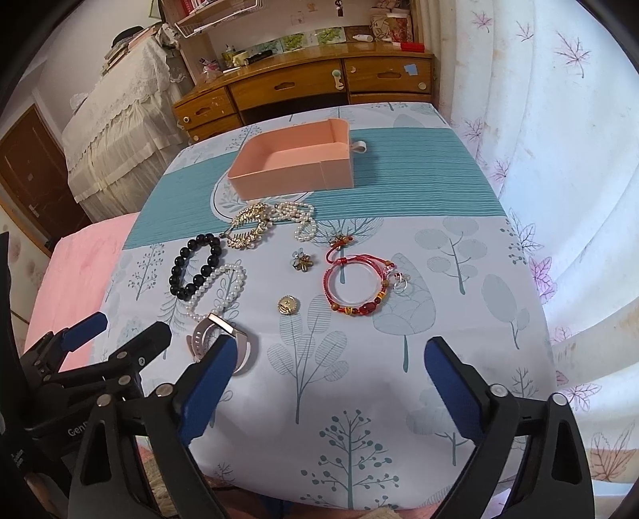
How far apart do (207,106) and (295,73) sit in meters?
0.456

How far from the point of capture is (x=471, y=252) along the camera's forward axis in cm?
23.7

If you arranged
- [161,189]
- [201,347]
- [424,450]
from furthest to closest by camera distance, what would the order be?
[161,189]
[201,347]
[424,450]

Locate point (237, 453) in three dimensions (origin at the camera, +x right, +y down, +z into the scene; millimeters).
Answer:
(-88, 170, 175)

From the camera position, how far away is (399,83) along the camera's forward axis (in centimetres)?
71.3

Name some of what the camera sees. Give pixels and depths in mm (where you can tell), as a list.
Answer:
- red bracelet [359, 283]
- empty pink box [291, 168]: 290 mm

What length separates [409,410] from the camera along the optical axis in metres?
0.175

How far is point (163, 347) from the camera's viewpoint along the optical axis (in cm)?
13.1

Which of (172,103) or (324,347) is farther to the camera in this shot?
(172,103)

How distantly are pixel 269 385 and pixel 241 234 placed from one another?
19.6 cm

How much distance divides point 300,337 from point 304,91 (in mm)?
994

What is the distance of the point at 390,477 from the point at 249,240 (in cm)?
29.3

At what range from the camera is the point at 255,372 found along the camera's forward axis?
0.706ft

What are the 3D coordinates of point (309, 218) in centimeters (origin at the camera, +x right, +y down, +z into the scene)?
(-2.5, -6.9, 29.5)

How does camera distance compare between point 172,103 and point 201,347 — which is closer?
point 201,347

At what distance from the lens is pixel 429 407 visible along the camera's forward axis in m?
0.172

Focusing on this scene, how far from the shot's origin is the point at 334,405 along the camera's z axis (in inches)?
7.46

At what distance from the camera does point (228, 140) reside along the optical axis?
0.487 meters
